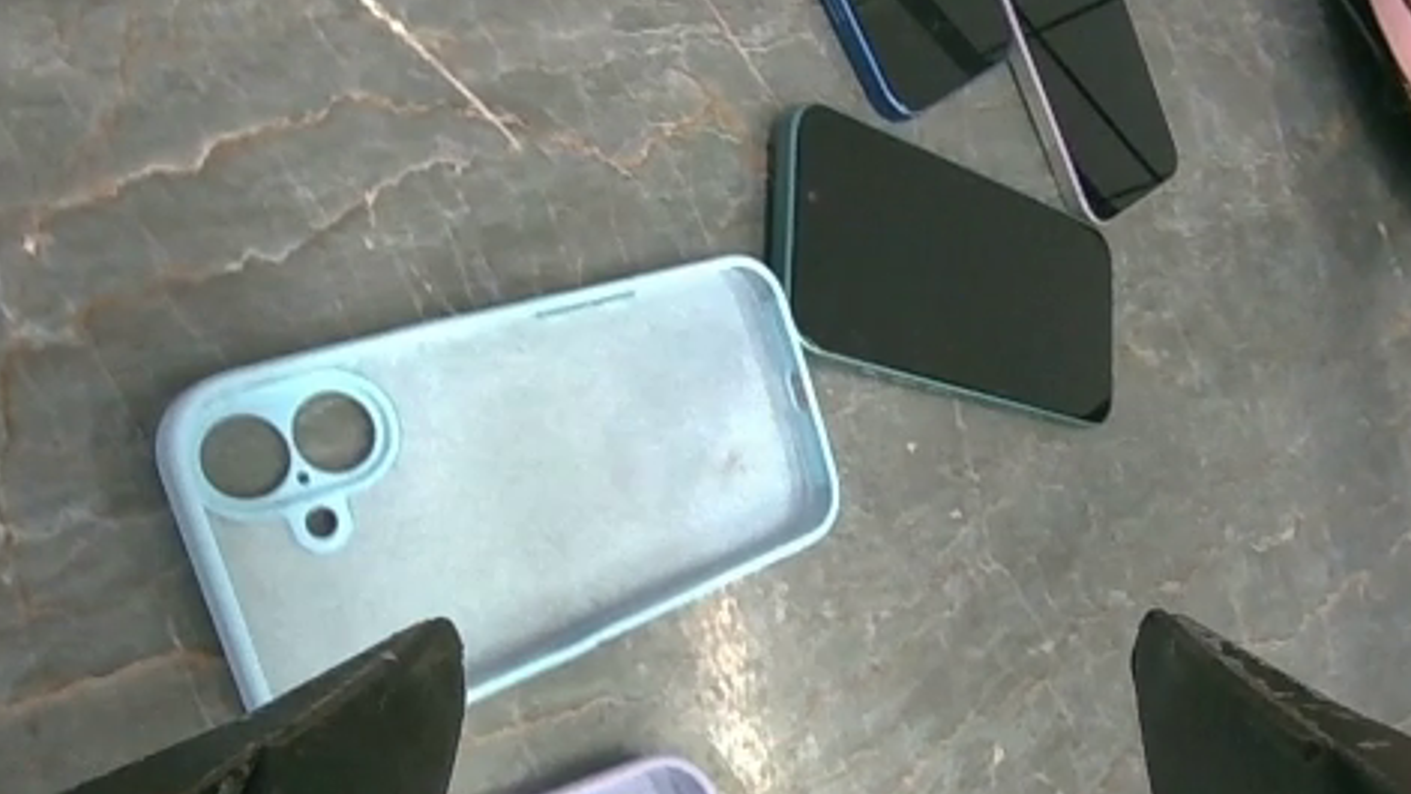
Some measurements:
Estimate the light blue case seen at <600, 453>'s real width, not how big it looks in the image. approximately 77 mm
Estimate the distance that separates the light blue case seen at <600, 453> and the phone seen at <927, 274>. approximately 121 mm
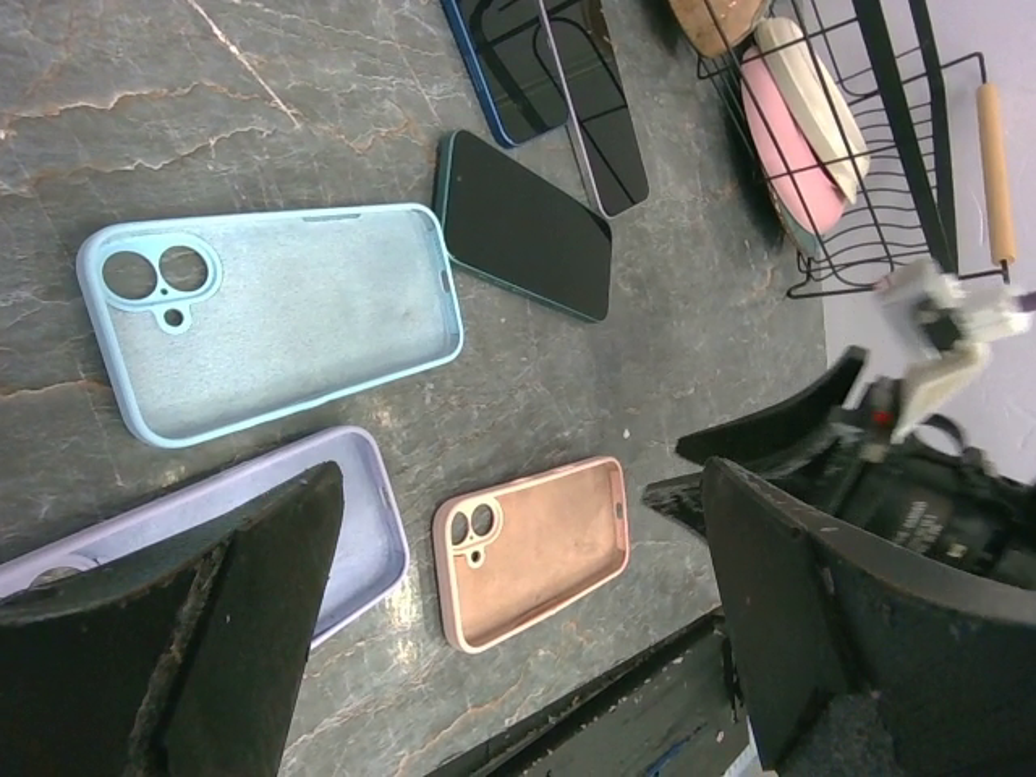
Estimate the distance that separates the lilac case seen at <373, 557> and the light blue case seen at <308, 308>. approximately 110 mm
